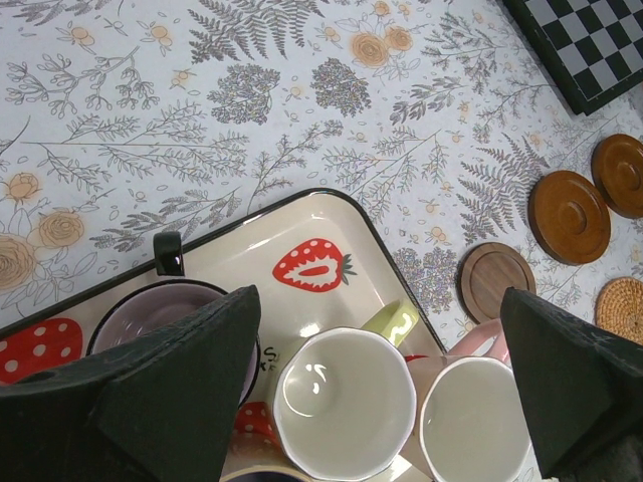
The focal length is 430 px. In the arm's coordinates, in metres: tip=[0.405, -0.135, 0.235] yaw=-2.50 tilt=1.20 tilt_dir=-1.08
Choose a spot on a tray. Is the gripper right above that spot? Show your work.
Tray: pixel (235, 256)
Spot straight below the gripper: (298, 337)
Gap right in the picture ≈ -0.045 m
Gap up in the picture ≈ 0.066 m
Picture right, in the arm's axes = (cos(yaw), sin(yaw)) = (cos(-2.50), sin(-2.50)) = (-0.801, -0.598)
Picture up, in the arm's axes = (-sin(yaw), cos(yaw)) = (0.598, -0.801)
Move = gap right × picture right + gap up × picture up = -0.045 × (-0.801, -0.598) + 0.066 × (0.598, -0.801) = (0.076, -0.026) m
New position = tip + move = (0.405, -0.135) + (0.076, -0.026) = (0.481, -0.161) m
Distance to move = √(0.076² + (-0.026)²) = 0.080 m
Lined up (within 0.02 m)? 0.080 ≥ 0.02, so no
